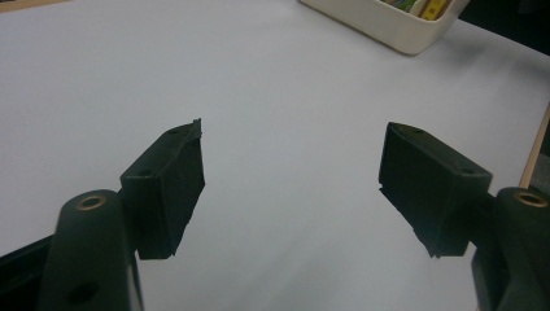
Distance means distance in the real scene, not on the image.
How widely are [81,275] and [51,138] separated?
0.206 m

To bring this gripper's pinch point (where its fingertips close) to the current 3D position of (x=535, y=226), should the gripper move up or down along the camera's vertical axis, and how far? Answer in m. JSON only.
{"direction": "down", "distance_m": 0.020}

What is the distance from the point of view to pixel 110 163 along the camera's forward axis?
20.0 cm

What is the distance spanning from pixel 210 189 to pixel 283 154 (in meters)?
0.066

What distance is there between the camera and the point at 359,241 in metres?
0.189

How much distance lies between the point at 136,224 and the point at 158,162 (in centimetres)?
1.8

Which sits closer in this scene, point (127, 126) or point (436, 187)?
point (436, 187)

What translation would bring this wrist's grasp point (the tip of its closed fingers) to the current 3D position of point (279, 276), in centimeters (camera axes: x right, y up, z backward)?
(-0.2, -7.6, -5.9)

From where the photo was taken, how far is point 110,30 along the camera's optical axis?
12.44 inches

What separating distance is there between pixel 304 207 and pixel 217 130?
0.321 feet

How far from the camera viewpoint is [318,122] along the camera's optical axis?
26.4 cm

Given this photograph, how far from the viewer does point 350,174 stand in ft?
0.748

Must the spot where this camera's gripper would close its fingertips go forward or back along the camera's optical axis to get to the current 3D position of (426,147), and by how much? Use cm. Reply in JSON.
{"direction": "back", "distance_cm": 2.4}

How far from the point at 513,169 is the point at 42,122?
1.338 ft

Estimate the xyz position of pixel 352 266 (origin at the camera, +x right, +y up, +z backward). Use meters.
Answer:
(0.049, -0.070, -0.177)

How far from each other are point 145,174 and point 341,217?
15.5 centimetres

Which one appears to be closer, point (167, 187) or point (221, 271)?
point (167, 187)

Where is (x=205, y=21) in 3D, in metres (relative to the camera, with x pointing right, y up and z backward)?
(-0.089, 0.173, -0.361)

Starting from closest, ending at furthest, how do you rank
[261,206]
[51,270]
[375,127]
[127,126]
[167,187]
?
[51,270] → [167,187] → [261,206] → [127,126] → [375,127]

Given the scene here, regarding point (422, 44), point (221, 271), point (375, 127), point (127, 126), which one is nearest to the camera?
point (221, 271)

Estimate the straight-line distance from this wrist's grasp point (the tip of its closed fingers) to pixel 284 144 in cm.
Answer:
13.1

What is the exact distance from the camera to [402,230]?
201mm

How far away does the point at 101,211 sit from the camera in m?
0.068

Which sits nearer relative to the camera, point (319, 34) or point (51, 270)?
point (51, 270)

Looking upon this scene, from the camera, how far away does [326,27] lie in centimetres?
40.2

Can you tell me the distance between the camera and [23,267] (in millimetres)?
63

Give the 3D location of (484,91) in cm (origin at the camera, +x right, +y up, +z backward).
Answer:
(26.2, 8.1, -34.9)
